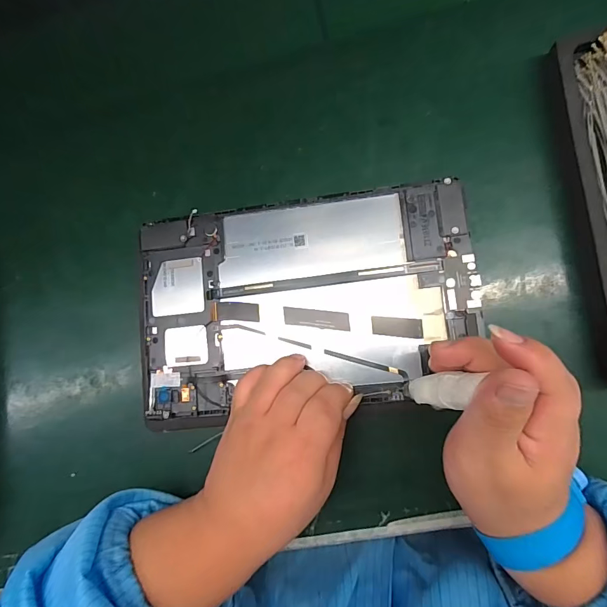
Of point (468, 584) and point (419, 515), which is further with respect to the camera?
point (419, 515)

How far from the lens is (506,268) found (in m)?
0.28

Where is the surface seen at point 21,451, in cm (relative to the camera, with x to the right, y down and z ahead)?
(-23.2, 12.2, 31.7)

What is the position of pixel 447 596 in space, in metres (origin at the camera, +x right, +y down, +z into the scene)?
(0.082, 0.165, 0.217)

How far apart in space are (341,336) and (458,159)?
0.16 m

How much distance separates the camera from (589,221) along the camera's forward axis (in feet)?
0.84

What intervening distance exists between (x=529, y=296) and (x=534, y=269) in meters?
0.02

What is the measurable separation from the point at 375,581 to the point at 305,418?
0.409 ft

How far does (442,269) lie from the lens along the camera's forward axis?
0.859 ft

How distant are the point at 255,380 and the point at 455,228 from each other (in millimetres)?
169

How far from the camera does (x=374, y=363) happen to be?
0.27 m

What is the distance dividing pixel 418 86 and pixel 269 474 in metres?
0.30

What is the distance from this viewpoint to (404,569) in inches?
10.02

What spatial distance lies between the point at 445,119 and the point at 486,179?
0.187 ft

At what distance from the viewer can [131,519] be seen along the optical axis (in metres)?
0.24

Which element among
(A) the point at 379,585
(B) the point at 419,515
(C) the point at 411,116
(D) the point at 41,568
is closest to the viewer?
(D) the point at 41,568

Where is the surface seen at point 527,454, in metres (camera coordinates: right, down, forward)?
(0.101, 0.068, 0.173)

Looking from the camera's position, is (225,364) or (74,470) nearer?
(225,364)

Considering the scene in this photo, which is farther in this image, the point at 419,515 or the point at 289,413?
the point at 419,515

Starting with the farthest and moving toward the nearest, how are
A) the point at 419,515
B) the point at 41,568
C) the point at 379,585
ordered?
the point at 419,515, the point at 379,585, the point at 41,568

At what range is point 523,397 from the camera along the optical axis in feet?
0.51

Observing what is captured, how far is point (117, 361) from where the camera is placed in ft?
1.05

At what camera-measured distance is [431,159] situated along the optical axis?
298 millimetres
